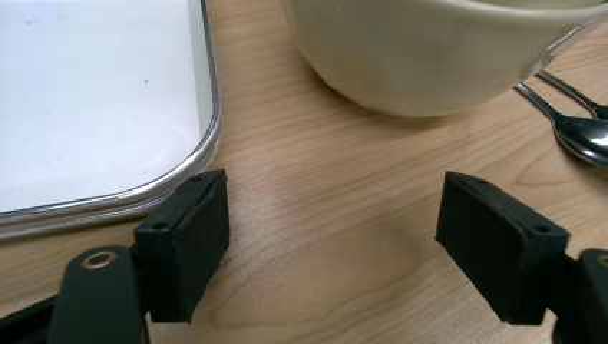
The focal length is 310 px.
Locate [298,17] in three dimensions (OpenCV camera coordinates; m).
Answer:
(-0.002, -0.054, 0.109)

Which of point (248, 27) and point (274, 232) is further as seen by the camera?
point (248, 27)

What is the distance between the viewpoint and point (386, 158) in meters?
0.128

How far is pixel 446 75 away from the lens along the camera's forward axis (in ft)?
0.314

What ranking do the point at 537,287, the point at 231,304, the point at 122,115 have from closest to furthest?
1. the point at 537,287
2. the point at 231,304
3. the point at 122,115

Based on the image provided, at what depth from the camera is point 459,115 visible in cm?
14.5

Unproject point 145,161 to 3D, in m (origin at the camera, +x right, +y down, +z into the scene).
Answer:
(-0.056, -0.004, 0.110)

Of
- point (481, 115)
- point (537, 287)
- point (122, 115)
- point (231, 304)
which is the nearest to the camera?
point (537, 287)

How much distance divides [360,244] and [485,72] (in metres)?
0.067

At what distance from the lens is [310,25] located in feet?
0.348

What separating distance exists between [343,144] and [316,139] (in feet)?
0.038

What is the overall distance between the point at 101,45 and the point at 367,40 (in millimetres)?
118

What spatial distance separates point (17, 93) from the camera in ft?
0.389

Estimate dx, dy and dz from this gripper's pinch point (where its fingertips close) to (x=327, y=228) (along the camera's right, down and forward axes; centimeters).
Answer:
(-0.1, 1.2, -0.4)

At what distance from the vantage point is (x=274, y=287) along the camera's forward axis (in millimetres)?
97

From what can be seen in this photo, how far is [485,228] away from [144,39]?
6.01 inches

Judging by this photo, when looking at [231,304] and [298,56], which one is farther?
[298,56]

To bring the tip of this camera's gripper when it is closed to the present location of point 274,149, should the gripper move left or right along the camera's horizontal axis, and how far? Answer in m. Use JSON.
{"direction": "left", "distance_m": 0.021}

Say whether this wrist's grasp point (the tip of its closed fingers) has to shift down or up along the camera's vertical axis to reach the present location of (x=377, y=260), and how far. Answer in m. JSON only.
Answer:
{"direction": "down", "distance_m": 0.022}

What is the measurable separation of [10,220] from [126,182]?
0.032 metres

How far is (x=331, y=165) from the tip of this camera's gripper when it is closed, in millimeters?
14

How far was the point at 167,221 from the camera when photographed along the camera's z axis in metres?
0.063

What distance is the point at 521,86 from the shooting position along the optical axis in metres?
0.160

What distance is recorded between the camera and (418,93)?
10.8cm

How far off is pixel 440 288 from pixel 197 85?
120 mm

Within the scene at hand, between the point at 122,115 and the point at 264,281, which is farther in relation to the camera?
the point at 122,115

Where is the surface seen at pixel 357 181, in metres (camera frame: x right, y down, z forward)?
(0.021, 0.003, 0.120)
